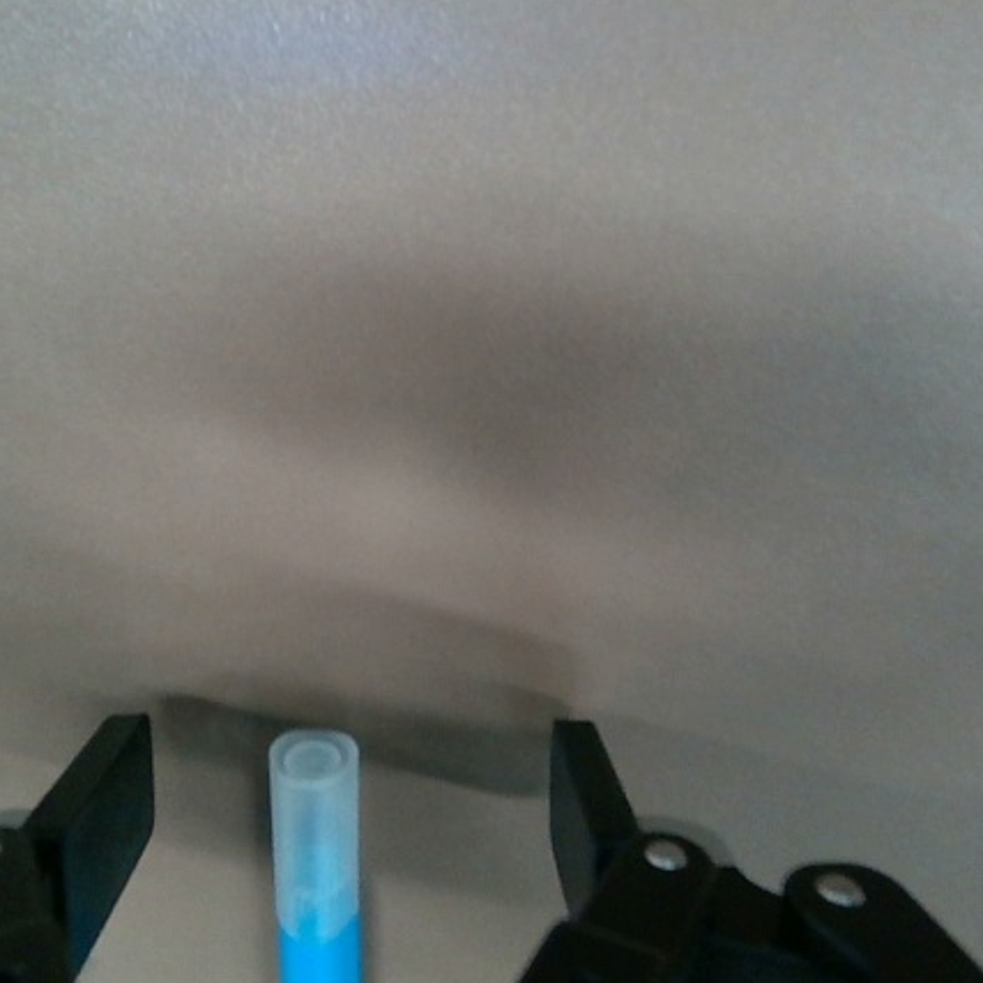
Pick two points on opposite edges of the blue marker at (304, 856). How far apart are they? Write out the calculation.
Actual size ≈ 1.5 cm
Opposite edges: (271, 857), (359, 855)
Size in pixels = sqrt((359 - 271)^2 + (857 - 855)^2) = 88 px
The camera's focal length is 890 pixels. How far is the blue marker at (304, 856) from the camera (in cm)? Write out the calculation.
Depth = focal length * actual size / size in pixels = 890 * 1.5 / 88 = 15.2 cm
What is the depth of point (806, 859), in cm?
15.8
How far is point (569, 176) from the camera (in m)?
0.13
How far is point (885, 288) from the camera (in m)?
0.13
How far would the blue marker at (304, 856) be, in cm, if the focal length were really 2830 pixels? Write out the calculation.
Depth = focal length * actual size / size in pixels = 2830 * 1.5 / 88 = 48.2 cm
